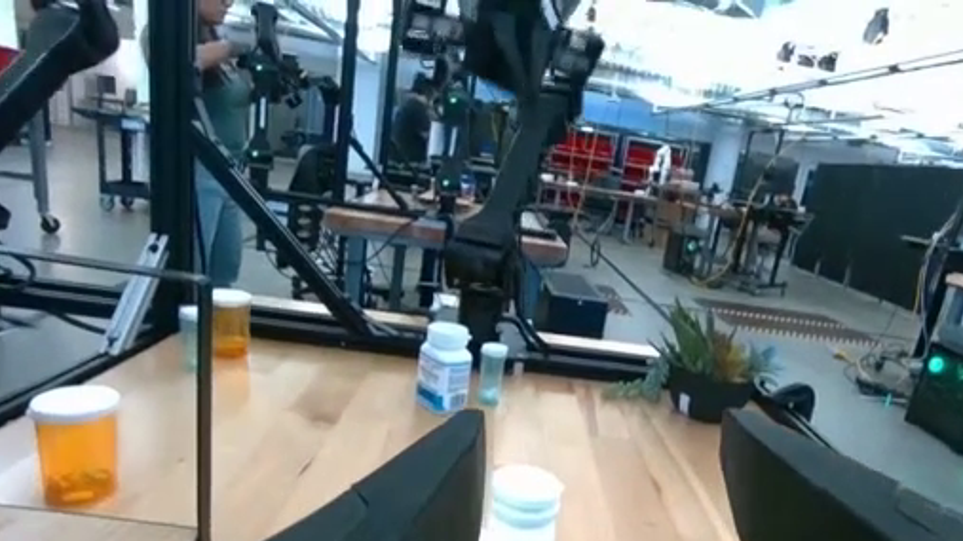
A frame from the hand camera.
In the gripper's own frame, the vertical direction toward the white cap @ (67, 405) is down.
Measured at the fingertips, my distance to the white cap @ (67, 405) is 41.3 cm.
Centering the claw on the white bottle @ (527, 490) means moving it 2.6 cm to the left and 13.7 cm down.
